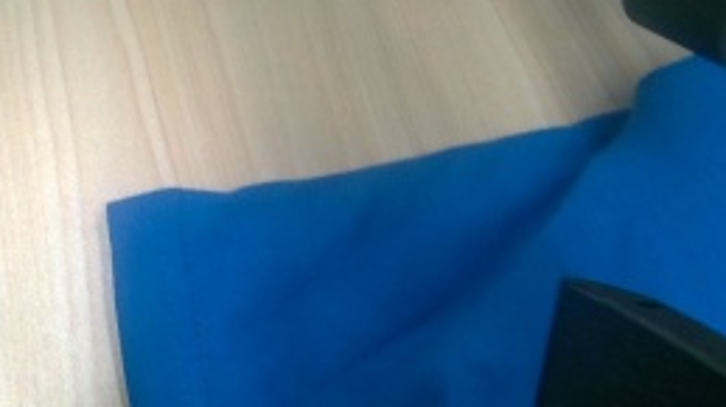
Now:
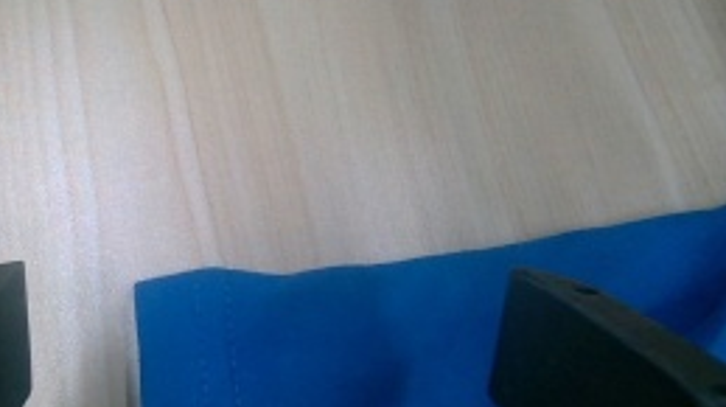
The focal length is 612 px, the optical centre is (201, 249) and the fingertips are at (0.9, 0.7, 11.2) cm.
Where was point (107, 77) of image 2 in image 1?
[82, 52]
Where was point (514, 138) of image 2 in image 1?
[410, 81]
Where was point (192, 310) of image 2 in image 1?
[154, 219]
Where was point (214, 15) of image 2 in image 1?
out of view
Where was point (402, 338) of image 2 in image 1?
[322, 234]
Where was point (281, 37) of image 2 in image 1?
[221, 14]
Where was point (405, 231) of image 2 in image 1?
[324, 154]
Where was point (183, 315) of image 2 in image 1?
[147, 224]
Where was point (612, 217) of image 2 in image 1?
[490, 134]
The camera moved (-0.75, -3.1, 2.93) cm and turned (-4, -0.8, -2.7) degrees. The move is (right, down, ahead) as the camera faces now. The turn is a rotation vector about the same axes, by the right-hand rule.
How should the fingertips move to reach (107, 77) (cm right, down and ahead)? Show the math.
Match in image 1: (82, 52)
Lens distortion: small
With the camera's turn undone = (82, 52) rotated by (4, 0.8, 2.7) degrees = (99, -1)
Shift in y = -1 − 77 = -78 px
Pixels from centre = -1 − 249 = -250 px
Depth = (focal length × move down − pixels from centre × move ahead) / shift = (612 × (-3.1) − (-250) × 2.93) / (-78) = (-1897.2 − (-732.5)) / (-78) = -1164.7 / (-78) = 14.9 cm
Right of the camera = (x − centre x) × depth / focal length = (107 − 201) × 14.9 / 612 = -2.3 cm
Down from the camera = (y − centre y) × depth / focal length = (77 − 249) × 14.9 / 612 = -4.2 cm
From the fingertips = (right, down, depth) − fingertips = (-2.3, -4.2, 14.9) − (0.9, 0.7, 11.2) = (-3.2, -4.9, 3.7) cm
Is that point where the fingertips would close? no
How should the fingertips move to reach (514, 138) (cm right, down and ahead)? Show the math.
Match in image 1: (410, 81)
Lens distortion: small
With the camera's turn undone = (410, 81) rotated by (4, 0.8, 2.7) degrees = (433, 44)
Shift in y = 44 − 138 = -94 px
Pixels from centre = 44 − 249 = -205 px
Depth = (focal length × move down − pixels from centre × move ahead) / shift = (612 × (-3.1) − (-205) × 2.93) / (-94) = (-1897.2 − (-600.65)) / (-94) = -1296.55 / (-94) = 13.8 cm
Right of the camera = (x − centre x) × depth / focal length = (514 − 201) × 13.8 / 612 = 7.1 cm
Down from the camera = (y − centre y) × depth / focal length = (138 − 249) × 13.8 / 612 = -2.5 cm
From the fingertips = (right, down, depth) − fingertips = (7.1, -2.5, 13.8) − (0.9, 0.7, 11.2) = (6.2, -3.2, 2.6) cm
Is that point where the fingertips would close? no
